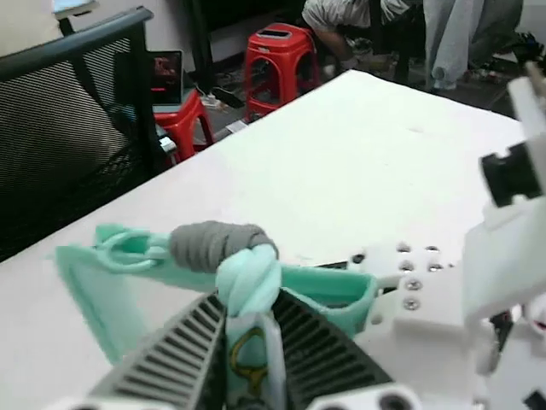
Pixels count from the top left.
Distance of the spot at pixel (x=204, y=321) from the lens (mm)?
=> The depth is 100 millimetres.
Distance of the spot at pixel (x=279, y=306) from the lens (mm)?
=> The depth is 107 millimetres.
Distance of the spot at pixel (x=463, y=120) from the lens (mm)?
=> The depth is 552 millimetres.
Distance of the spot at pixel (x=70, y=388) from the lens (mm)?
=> The depth is 348 millimetres.
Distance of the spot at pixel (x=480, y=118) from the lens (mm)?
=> The depth is 552 millimetres.
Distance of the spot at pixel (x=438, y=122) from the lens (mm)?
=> The depth is 555 millimetres.
